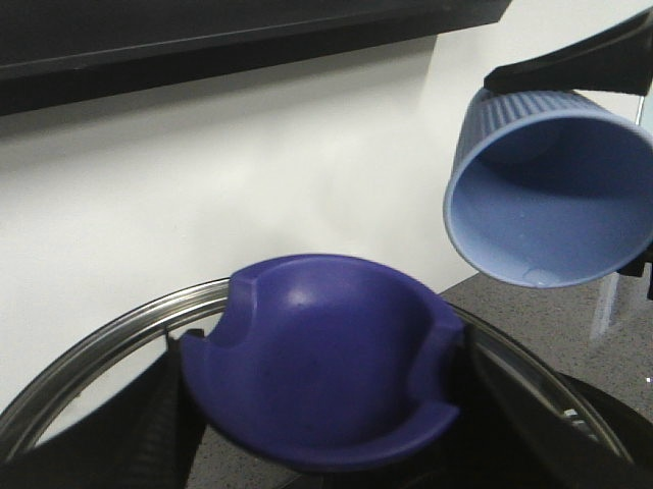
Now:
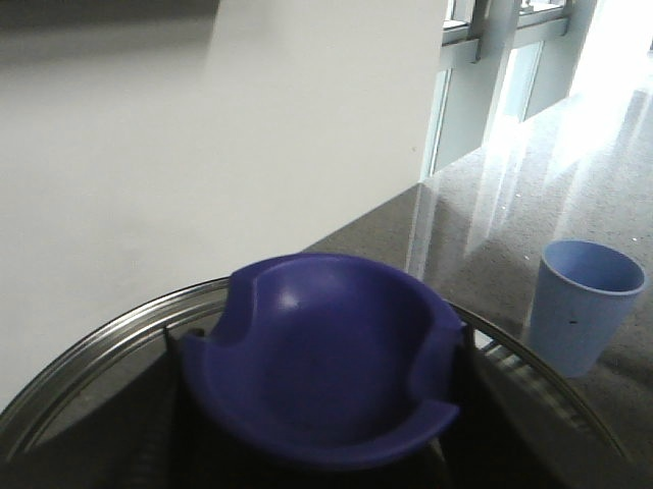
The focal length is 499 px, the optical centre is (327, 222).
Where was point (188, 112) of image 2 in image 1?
[404, 137]
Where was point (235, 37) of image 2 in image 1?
[446, 69]
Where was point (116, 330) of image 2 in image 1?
moved
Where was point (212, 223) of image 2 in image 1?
[416, 234]
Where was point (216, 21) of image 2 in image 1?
[433, 56]
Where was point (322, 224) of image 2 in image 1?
hidden
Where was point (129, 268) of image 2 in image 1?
hidden
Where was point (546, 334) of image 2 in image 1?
out of view
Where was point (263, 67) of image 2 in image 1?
[469, 93]
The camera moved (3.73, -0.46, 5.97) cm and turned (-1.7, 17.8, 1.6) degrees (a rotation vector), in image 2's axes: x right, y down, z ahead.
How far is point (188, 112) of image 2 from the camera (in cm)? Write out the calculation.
Same point in image 1: (404, 137)
Lens distortion: small
Without the rotation = (404, 137) rotated by (1.7, -17.8, -1.6) degrees = (245, 121)
Shift in x = 245 - 188 = 57 px
Pixels from centre = 245 - 327 = -82 px
Depth = (focal length * move right - pixels from centre * move ahead) / shift = (499 * 3.73 - (-82) * 5.97) / 57 = (1861.27 - (-489.54)) / 57 = 2350.81 / 57 = 41.2 cm
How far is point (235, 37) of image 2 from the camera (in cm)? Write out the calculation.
Same point in image 1: (446, 69)
Lens distortion: small
Without the rotation = (446, 69) rotated by (1.7, -17.8, -1.6) degrees = (285, 55)
Shift in x = 285 - 235 = 50 px
Pixels from centre = 285 - 327 = -42 px
Depth = (focal length * move right - pixels from centre * move ahead) / shift = (499 * 3.73 - (-42) * 5.97) / 50 = (1861.27 - (-250.74)) / 50 = 2112.01 / 50 = 42.2 cm
